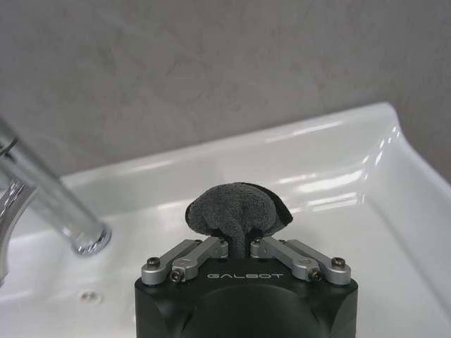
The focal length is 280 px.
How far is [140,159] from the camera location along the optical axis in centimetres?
35.2

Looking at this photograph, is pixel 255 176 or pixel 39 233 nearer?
pixel 255 176

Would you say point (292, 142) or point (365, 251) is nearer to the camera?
point (365, 251)

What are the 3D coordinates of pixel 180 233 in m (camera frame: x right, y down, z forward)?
(-0.051, 0.077, 0.341)

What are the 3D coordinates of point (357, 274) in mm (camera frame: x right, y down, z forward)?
(126, 97, 256)

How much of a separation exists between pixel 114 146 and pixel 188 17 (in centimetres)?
17.5

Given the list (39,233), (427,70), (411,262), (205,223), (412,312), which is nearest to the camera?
(205,223)

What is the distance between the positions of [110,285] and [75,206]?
101 mm

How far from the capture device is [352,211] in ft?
1.01

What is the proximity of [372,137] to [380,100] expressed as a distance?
53 mm

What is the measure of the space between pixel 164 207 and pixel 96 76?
0.18 metres

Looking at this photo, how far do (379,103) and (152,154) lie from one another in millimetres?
290

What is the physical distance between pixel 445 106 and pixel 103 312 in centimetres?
50.1

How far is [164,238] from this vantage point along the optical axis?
0.34 m

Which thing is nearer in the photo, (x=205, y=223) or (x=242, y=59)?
(x=205, y=223)

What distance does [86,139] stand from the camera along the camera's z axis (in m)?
0.33

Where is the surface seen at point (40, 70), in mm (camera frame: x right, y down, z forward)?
(-187, -103, 279)

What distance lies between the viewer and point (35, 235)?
0.39 meters

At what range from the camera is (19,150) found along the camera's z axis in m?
0.25

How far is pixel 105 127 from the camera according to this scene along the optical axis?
1.072 ft

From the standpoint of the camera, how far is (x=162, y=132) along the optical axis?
337mm

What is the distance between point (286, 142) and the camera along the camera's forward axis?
0.33 m

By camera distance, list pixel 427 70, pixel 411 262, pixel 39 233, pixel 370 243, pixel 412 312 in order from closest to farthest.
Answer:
pixel 412 312
pixel 411 262
pixel 370 243
pixel 427 70
pixel 39 233
